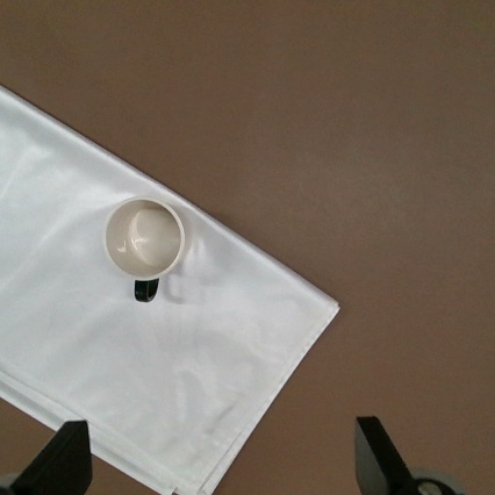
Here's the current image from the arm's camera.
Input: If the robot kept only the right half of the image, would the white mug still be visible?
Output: no
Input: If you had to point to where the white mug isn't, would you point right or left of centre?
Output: right
